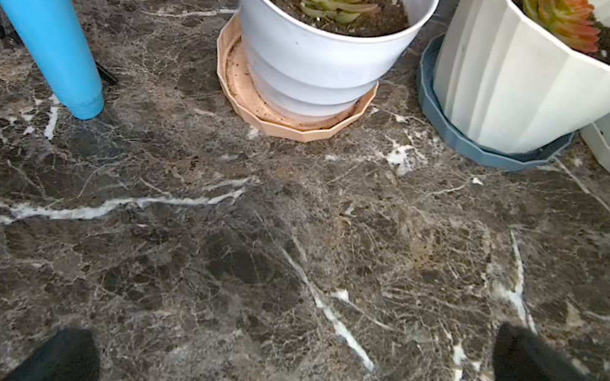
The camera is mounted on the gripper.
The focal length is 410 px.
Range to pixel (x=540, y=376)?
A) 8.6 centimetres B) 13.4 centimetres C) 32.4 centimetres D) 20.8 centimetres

A)

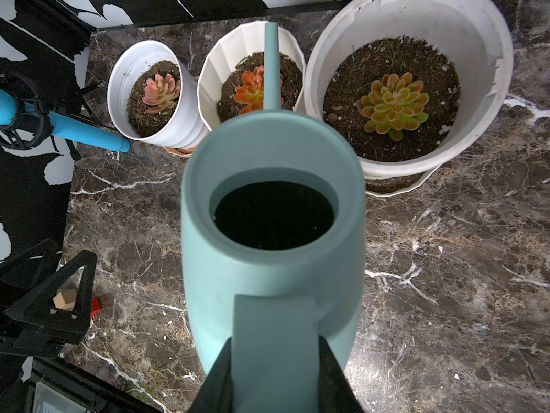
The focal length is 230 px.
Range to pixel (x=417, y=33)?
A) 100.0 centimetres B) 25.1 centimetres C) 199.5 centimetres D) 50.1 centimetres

B)

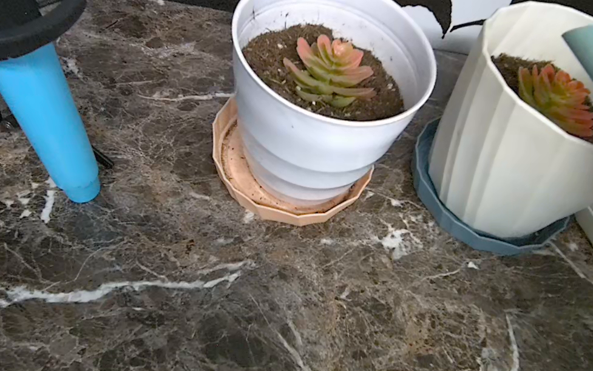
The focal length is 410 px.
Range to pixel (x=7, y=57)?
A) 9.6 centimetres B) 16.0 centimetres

B)

